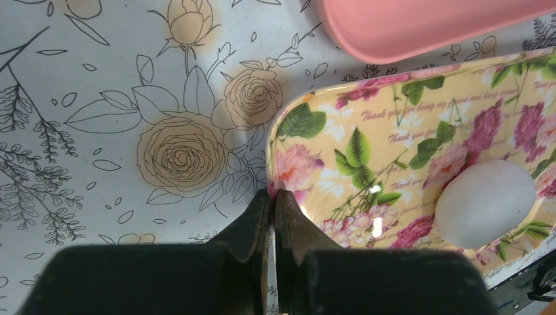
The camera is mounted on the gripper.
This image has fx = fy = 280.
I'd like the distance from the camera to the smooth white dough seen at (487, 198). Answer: roughly 19 cm
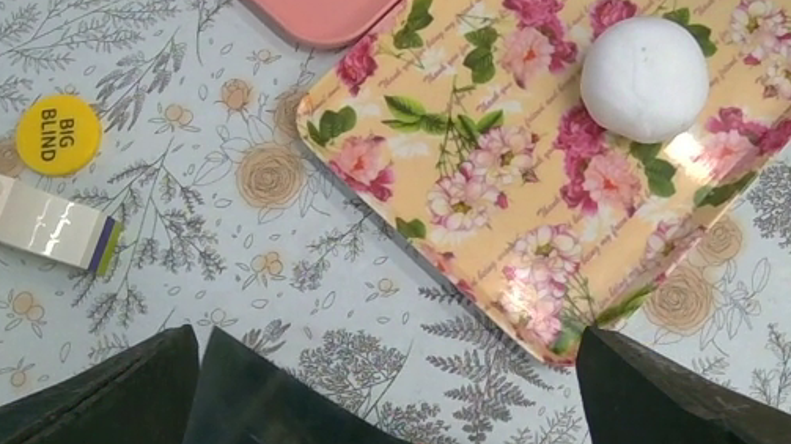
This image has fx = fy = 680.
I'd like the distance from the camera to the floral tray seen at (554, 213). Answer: roughly 38 cm
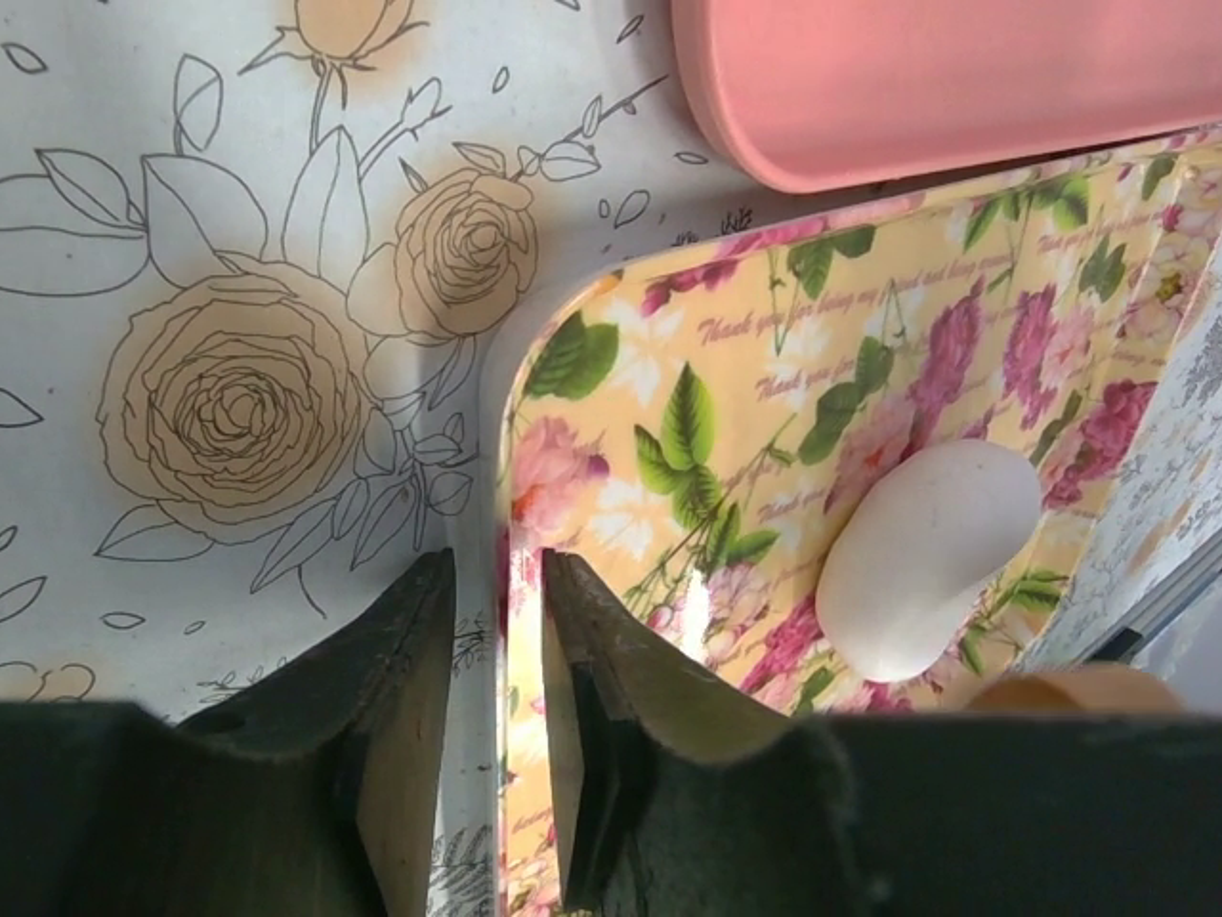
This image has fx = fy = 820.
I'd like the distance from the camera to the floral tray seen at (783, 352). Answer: roughly 18 cm
